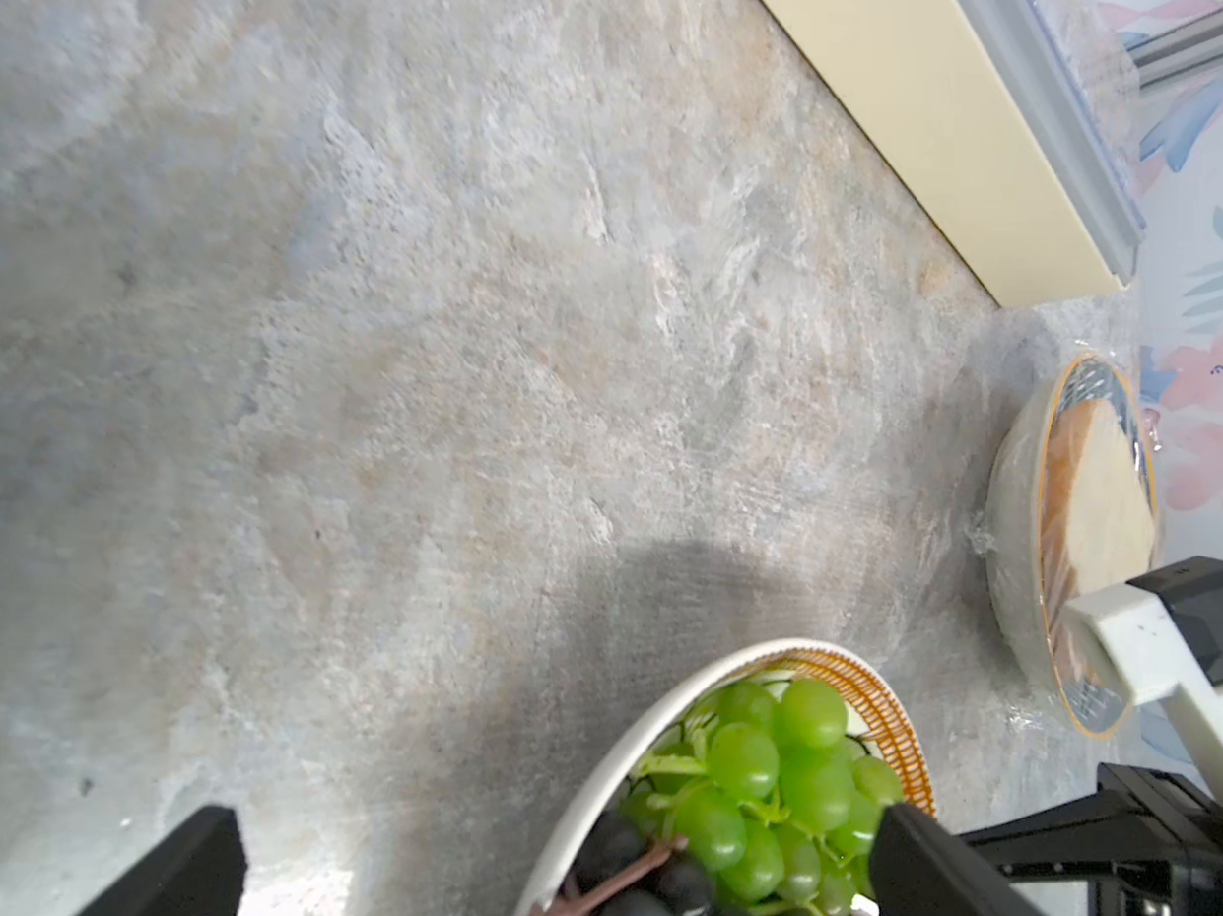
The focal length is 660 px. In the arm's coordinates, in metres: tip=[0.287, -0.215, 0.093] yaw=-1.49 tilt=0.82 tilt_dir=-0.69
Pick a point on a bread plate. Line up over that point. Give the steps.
Bread plate: pixel (1011, 517)
Spot straight below the gripper: (367, 703)
Offset right in the picture ≈ 0.324 m
Offset up in the picture ≈ 0.040 m
Picture right, in the arm's axes = (cos(yaw), sin(yaw)) = (cos(-1.49), sin(-1.49)) = (0.081, -0.997)
Picture up, in the arm's axes = (-sin(yaw), cos(yaw)) = (0.997, 0.081)
Move = offset right * picture right + offset up * picture up = 0.324 * (0.081, -0.997) + 0.040 * (0.997, 0.081) = (0.066, -0.320) m
Goal = tip + move = (0.287, -0.215) + (0.066, -0.320) = (0.353, -0.535) m
Length of the move = sqrt(0.066^2 + (-0.320)^2) = 0.327 m
Lined up to begin with (within 0.02 m)? 0.327 >= 0.02, so no
